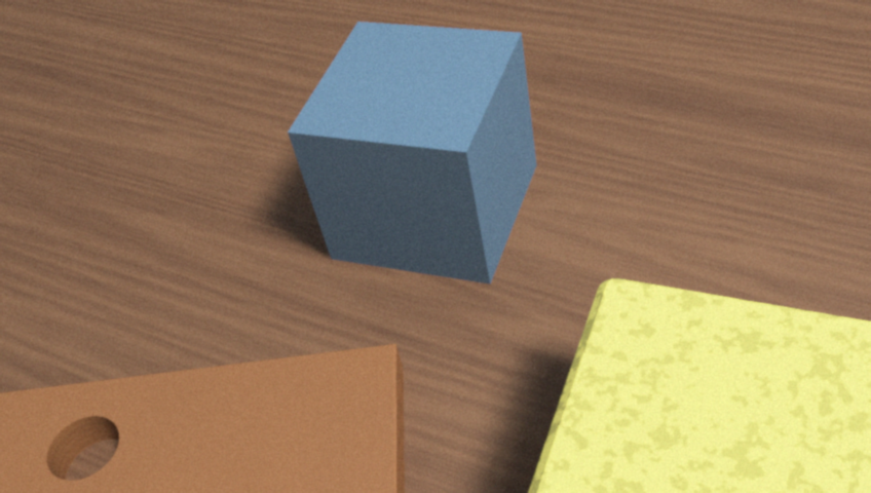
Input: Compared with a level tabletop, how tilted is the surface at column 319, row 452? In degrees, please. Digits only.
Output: 0
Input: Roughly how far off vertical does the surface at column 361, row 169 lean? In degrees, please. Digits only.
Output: 0
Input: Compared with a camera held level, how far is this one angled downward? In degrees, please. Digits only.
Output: 46
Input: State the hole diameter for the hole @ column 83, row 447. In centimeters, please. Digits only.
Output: 1.8
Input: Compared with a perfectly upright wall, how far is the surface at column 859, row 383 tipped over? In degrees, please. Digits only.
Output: 90
